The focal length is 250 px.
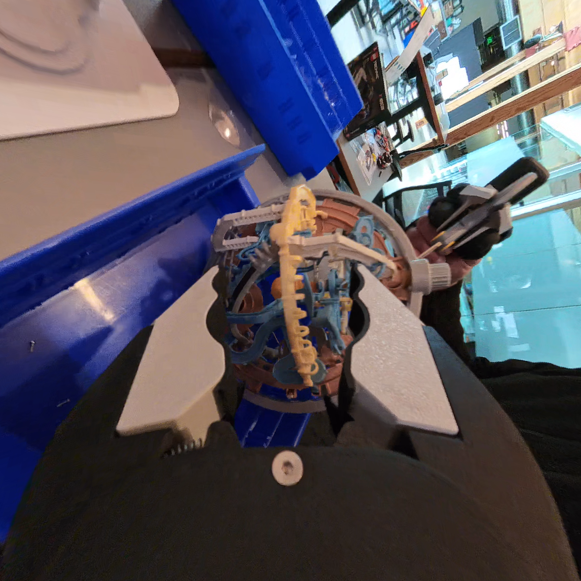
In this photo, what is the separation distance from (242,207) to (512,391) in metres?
0.438

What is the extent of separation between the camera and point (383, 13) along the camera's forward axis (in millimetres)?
4231

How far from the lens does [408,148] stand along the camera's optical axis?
180.76 inches

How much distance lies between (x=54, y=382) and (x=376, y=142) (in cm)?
227.5

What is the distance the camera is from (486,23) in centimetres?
447.2

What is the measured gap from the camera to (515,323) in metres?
2.189

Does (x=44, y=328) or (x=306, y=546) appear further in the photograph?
(x=44, y=328)

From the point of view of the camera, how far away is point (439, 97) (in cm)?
210.2

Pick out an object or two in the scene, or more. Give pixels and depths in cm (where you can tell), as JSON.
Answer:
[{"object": "grey ribbed knob", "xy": [429, 277], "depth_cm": 19.4}, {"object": "ball-shaped maze toy", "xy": [301, 316]}, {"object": "blue bin", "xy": [84, 284], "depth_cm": 20.5}]

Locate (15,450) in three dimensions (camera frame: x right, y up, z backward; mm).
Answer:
(-168, -98, -155)

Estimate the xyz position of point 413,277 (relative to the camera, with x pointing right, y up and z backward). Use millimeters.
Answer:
(95, 10, -196)

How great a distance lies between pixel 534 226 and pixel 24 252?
426.8 centimetres

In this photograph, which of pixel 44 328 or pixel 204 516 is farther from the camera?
pixel 44 328

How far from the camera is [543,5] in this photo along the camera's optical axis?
13.321ft

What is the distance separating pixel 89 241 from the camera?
14.2 centimetres

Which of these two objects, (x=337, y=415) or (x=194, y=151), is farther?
(x=194, y=151)

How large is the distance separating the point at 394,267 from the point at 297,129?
0.975ft

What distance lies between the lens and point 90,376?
197 mm
